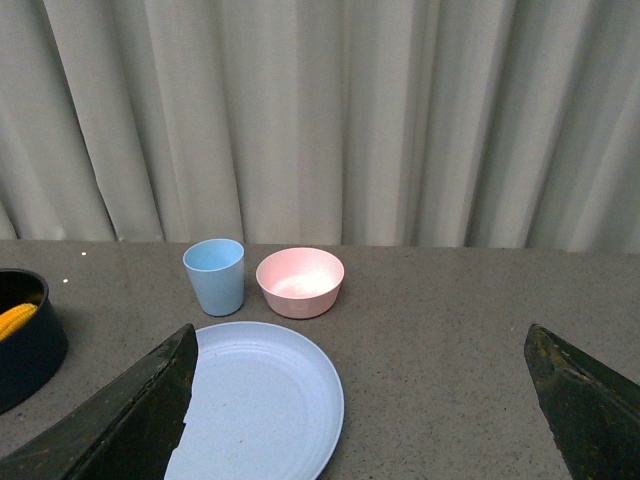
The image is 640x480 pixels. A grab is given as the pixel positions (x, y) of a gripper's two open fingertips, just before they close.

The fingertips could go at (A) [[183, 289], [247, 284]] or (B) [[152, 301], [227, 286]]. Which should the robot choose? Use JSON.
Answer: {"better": "A", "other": "finger_hits_object"}

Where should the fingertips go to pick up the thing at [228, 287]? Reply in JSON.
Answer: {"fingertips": [[182, 291], [253, 277]]}

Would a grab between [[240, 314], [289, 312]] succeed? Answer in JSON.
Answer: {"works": false, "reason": "finger_hits_object"}

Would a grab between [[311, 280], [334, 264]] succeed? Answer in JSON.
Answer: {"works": true}

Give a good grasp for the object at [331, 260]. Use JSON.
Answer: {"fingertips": [[316, 291], [358, 290]]}

